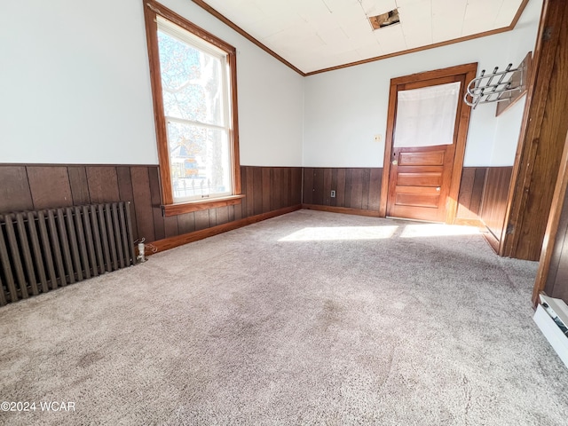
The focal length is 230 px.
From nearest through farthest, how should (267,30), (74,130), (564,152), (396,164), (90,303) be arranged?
(564,152)
(90,303)
(74,130)
(267,30)
(396,164)

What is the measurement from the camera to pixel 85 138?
5.99 ft

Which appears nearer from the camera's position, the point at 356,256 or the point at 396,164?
the point at 356,256

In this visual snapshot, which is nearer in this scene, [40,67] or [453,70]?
[40,67]

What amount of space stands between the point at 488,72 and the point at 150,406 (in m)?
4.73

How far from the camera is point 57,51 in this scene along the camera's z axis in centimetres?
164

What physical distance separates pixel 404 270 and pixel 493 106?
9.53ft

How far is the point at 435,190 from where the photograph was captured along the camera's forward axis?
11.7 feet

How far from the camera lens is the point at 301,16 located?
2.71m

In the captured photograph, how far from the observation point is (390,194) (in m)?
3.93

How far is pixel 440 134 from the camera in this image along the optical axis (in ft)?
11.3

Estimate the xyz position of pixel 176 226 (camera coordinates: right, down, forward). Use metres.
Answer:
(-1.20, 0.15, 2.56)

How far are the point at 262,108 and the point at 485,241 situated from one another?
3443 millimetres

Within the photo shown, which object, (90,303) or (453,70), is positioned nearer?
(90,303)

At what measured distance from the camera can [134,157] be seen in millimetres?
2137

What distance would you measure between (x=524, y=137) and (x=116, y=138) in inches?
141

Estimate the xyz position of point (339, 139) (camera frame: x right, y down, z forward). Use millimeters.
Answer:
(1037, -1368, 4293)

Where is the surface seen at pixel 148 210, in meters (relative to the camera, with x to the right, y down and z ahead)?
(-1.35, -0.02, 2.29)

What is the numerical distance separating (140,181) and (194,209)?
2.10 feet

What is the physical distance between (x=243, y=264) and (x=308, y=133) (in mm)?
3381

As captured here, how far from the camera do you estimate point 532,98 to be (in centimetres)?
195

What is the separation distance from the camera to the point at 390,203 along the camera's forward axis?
3.95m

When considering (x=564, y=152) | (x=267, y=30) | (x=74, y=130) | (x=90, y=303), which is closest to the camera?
(x=564, y=152)
